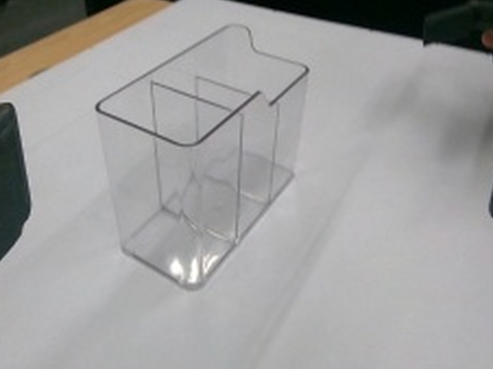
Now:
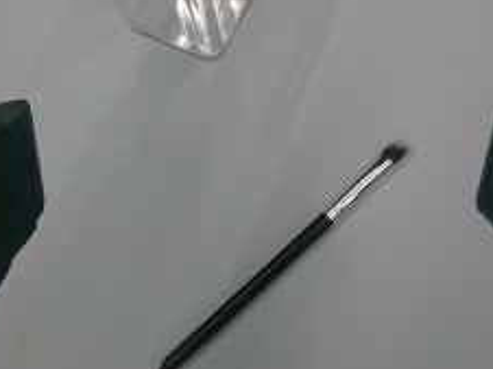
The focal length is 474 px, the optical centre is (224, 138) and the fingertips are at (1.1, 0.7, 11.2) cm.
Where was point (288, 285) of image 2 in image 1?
out of view
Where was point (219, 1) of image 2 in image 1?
[207, 240]
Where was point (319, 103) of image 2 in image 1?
[292, 349]
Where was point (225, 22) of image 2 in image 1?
[209, 259]
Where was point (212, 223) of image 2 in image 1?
out of view
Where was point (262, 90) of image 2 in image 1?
[236, 329]
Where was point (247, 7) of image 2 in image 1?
[231, 250]
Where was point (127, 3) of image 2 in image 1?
[125, 227]
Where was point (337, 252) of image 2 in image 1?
out of view
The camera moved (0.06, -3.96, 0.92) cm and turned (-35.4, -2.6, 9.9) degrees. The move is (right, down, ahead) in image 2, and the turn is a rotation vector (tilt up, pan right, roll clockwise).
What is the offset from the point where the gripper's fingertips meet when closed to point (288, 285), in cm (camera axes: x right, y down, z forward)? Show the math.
Match in image 1: out of view, so can't triangulate
Depth ≈ 21.6 cm
Right of the camera = (x - centre x) * depth / focal length = (288 - 224) * 21.6 / 474 = 2.9 cm
Down from the camera = (y - centre y) * depth / focal length = (285 - 138) * 21.6 / 474 = 6.7 cm
From the fingertips = (right, down, depth) - fingertips = (2.9, 6.7, 21.6) - (1.1, 0.7, 11.2) = (1.8, 6.0, 10.4) cm
Between the fingers? no
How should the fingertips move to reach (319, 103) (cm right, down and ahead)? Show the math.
Match in image 1: (292, 349)
Lens distortion: small
With the camera's turn undone = (292, 349) rotated by (35.4, 2.6, -9.9) degrees = (318, 28)
Disparity in y = 28 - 103 = -75 px
Pixels from centre = 28 - 138 = -110 px
Depth = (focal length * move down - pixels from centre * move ahead) / disparity = (474 * (-3.96) - (-110) * 0.92) / (-75) = (-1877.04 - (-101.2)) / (-75) = -1775.84 / (-75) = 23.7 cm
Right of the camera = (x - centre x) * depth / focal length = (319 - 224) * 23.7 / 474 = 4.8 cm
Down from the camera = (y - centre y) * depth / focal length = (103 - 138) * 23.7 / 474 = -1.8 cm
From the fingertips = (right, down, depth) - fingertips = (4.8, -1.8, 23.7) - (1.1, 0.7, 11.2) = (3.7, -2.5, 12.5) cm
Between the fingers? no
